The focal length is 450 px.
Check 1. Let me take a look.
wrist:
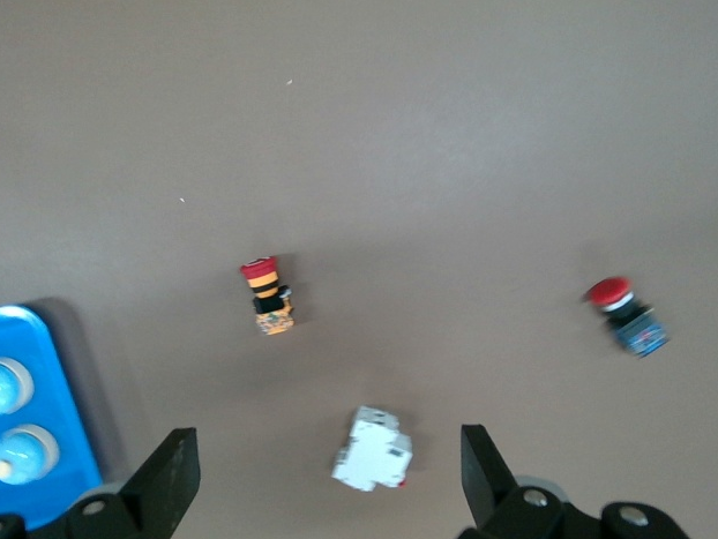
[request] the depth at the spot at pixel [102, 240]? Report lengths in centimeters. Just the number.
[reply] 48.8
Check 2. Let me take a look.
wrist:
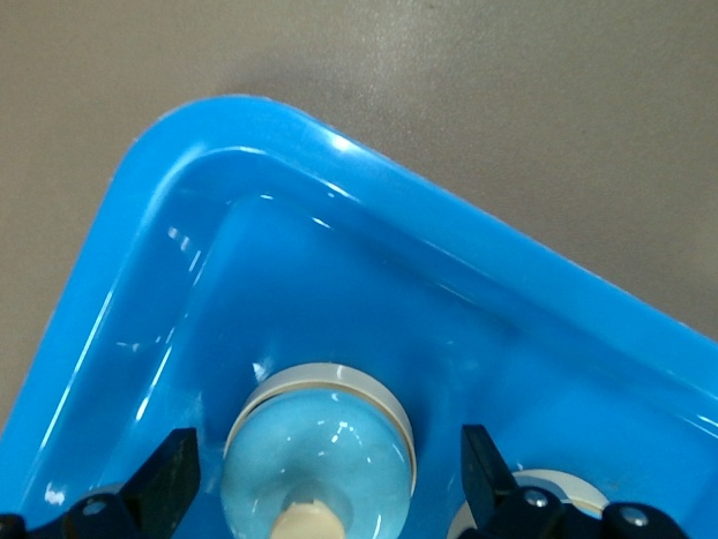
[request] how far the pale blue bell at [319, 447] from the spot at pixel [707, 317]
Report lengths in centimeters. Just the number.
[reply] 13.7
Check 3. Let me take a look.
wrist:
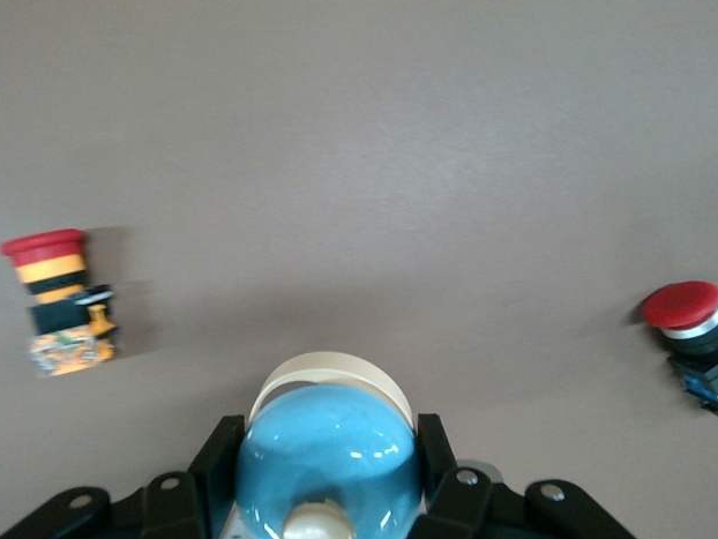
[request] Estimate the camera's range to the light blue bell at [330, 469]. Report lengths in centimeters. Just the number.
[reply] 12.0
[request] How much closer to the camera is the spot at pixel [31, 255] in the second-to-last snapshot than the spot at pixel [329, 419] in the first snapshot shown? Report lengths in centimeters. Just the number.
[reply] 35.3
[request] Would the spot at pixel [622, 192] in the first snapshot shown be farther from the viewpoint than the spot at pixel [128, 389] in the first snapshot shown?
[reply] No.
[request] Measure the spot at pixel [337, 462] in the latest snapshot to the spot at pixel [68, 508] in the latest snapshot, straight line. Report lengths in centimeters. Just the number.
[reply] 6.3
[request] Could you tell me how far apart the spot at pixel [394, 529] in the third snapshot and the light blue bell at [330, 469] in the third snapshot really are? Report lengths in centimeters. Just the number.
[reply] 2.7
